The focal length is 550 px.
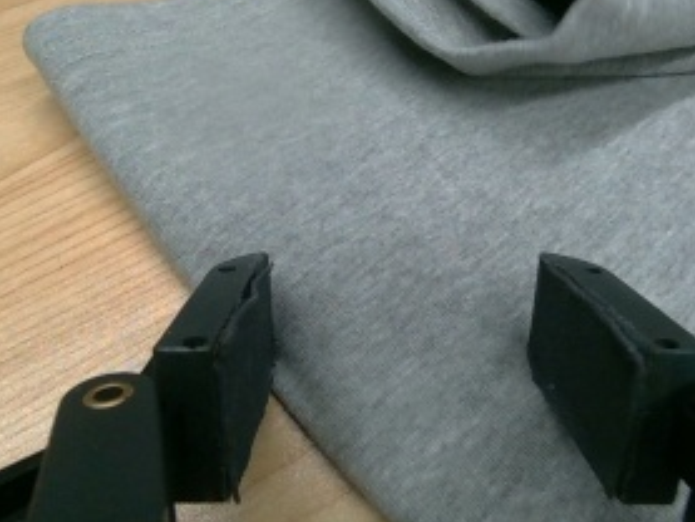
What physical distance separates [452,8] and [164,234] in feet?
0.32

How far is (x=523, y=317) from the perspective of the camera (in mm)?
97

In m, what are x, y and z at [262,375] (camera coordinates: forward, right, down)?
(0.085, -0.013, 0.018)

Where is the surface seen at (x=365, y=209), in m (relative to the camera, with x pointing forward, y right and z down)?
(0.109, 0.004, -0.010)

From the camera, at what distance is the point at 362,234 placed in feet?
0.34

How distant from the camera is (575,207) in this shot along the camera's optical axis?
0.365 feet

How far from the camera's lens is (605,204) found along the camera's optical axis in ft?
0.37

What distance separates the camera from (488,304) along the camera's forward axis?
9.8cm

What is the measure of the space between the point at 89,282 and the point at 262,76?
0.07 meters

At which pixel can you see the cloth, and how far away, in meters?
[445,154], 0.121 meters

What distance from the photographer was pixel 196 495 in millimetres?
70

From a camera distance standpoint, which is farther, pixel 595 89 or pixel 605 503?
pixel 595 89

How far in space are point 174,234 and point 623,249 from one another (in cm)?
8.6

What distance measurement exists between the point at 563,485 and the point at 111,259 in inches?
3.91

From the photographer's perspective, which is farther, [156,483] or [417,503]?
[417,503]

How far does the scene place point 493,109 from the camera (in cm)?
13.2

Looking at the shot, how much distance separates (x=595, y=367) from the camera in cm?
7.4

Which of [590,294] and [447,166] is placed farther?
[447,166]
